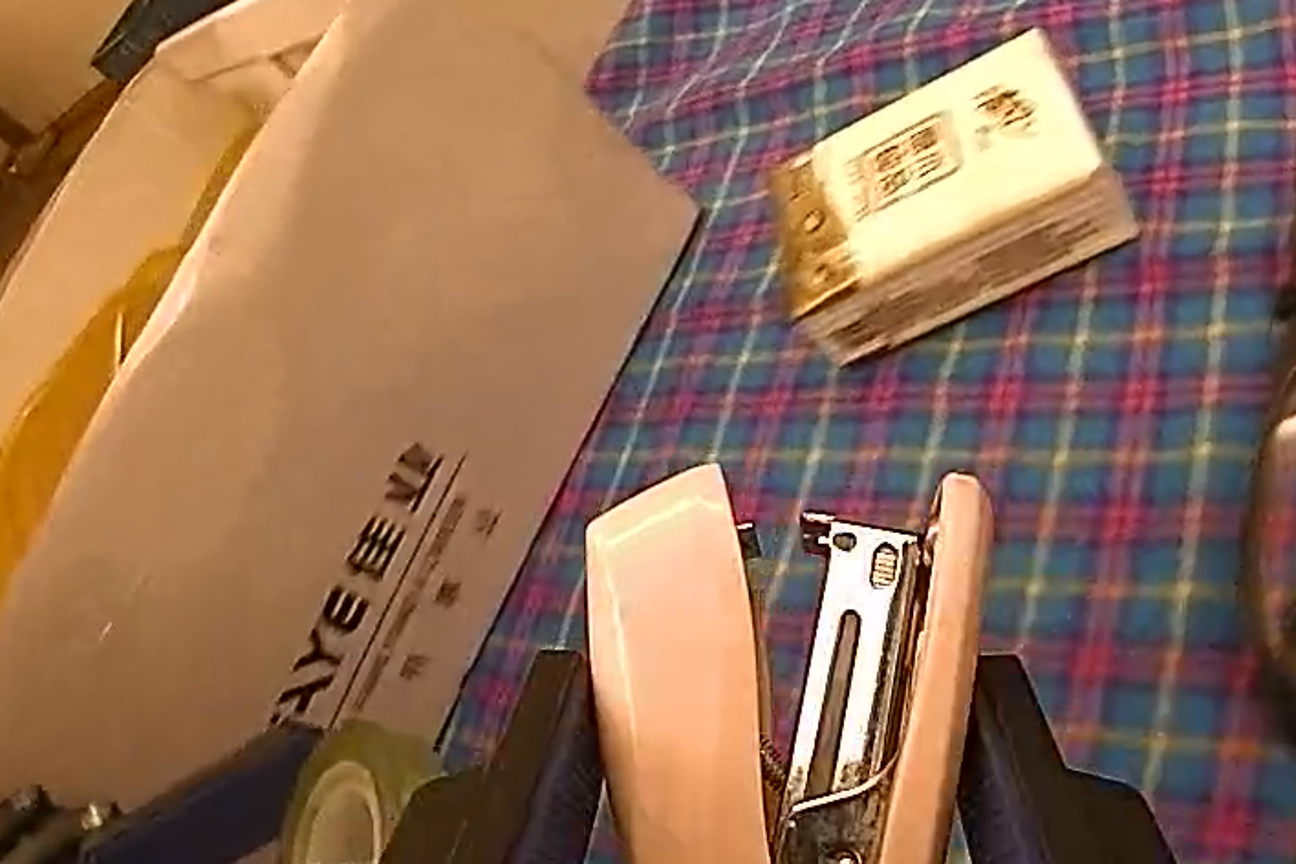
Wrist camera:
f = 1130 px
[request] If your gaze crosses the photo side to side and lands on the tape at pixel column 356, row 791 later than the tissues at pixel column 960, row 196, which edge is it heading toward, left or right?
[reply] left
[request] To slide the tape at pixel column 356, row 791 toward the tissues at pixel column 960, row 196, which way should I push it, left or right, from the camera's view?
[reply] right
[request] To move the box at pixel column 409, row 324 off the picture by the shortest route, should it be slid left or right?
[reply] left
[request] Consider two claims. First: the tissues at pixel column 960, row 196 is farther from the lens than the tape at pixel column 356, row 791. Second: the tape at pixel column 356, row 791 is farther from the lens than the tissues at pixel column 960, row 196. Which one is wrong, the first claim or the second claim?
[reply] the second claim
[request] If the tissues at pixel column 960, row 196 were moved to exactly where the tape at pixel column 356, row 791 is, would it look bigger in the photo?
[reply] yes
